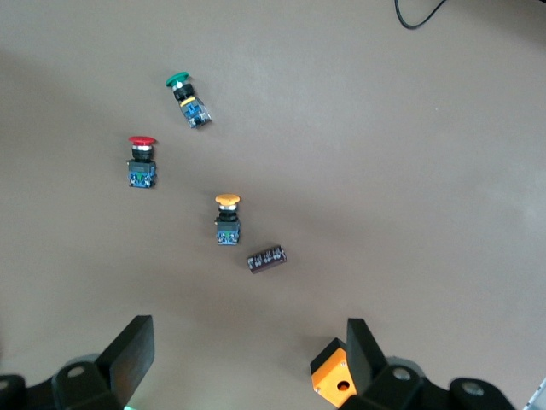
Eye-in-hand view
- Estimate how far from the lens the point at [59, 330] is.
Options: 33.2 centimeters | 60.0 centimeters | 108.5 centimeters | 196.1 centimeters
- 60.0 centimeters
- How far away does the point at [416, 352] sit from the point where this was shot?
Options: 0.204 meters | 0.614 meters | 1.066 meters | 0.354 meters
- 0.614 meters
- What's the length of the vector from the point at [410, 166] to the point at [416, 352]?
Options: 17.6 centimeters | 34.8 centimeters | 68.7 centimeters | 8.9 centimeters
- 34.8 centimeters
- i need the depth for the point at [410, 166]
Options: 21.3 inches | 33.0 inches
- 21.3 inches
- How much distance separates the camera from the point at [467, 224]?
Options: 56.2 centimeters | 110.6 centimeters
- 56.2 centimeters
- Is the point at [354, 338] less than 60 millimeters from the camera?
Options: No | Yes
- No
